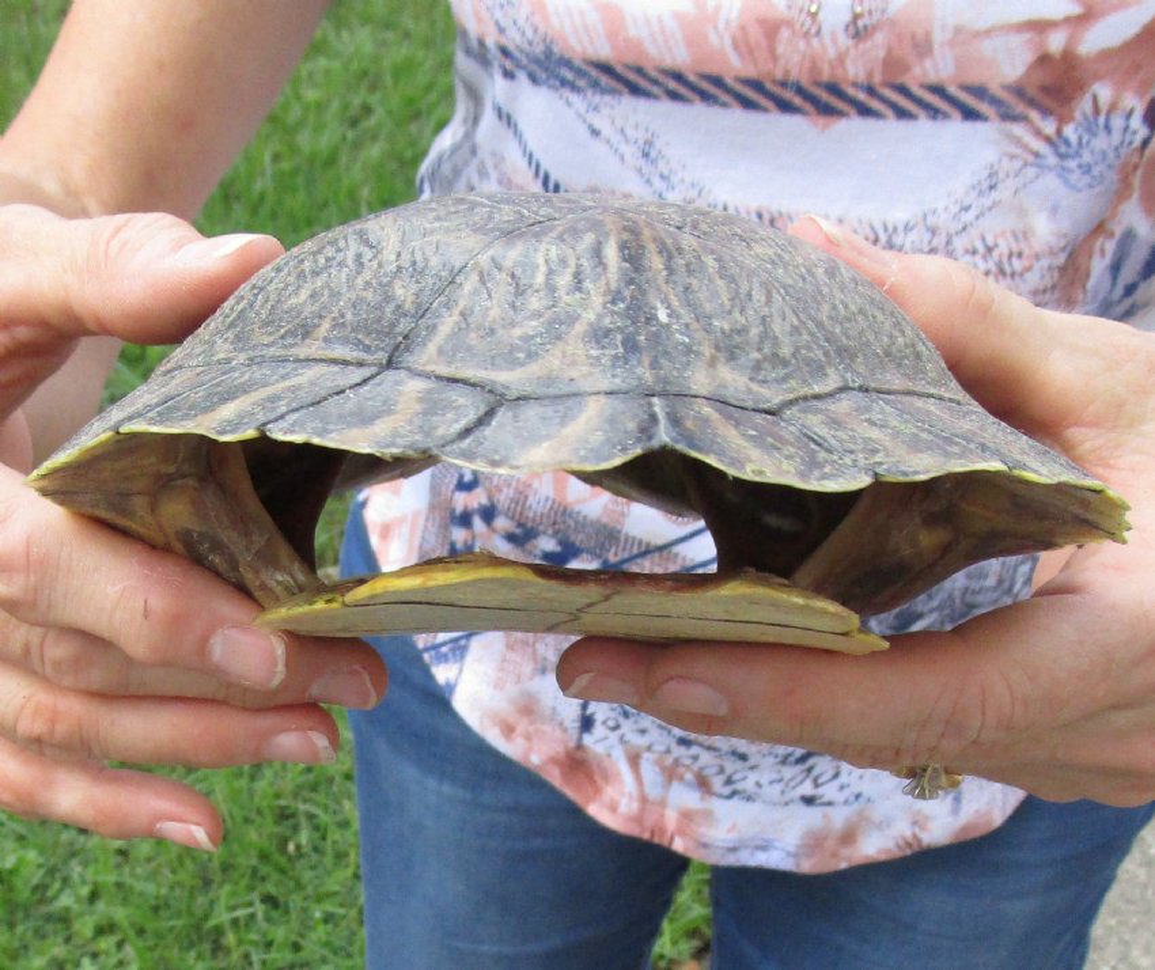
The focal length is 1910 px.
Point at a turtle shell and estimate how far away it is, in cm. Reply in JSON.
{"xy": [587, 390], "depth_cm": 33.1}
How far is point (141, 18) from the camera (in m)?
0.49
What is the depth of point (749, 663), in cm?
38.5
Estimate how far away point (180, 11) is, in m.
0.49
